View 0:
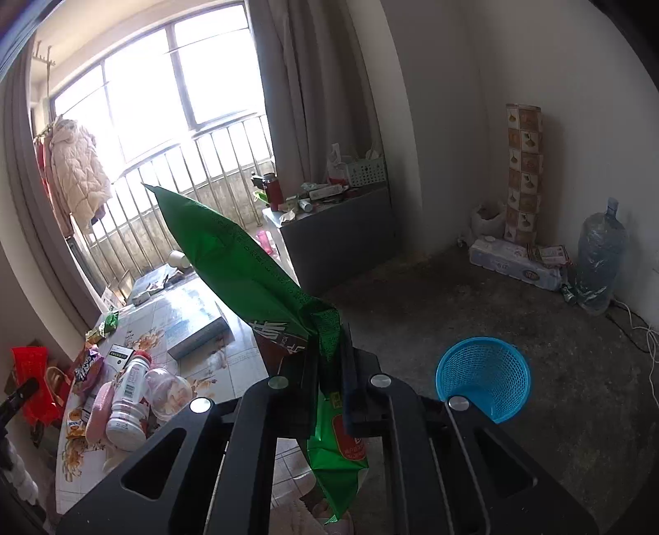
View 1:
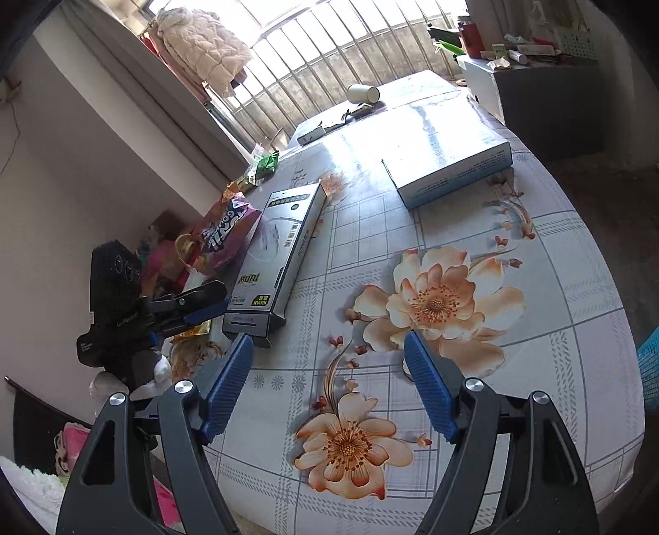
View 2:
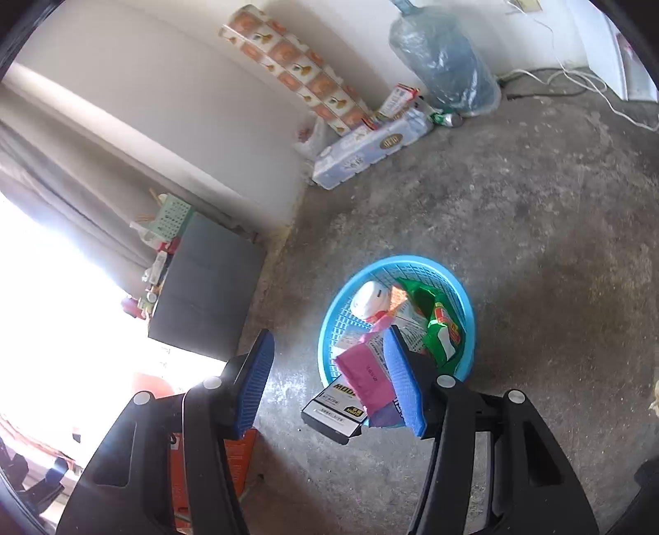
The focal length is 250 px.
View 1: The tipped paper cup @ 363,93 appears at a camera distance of 60.2 cm.
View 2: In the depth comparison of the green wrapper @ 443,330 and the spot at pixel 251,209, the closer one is the green wrapper @ 443,330.
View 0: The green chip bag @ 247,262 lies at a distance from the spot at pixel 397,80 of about 119.6 cm.
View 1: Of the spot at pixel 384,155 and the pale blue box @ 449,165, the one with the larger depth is the spot at pixel 384,155.
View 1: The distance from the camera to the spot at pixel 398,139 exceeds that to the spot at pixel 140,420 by 27.8 cm.
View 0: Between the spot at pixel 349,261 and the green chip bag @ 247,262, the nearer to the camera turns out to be the green chip bag @ 247,262.
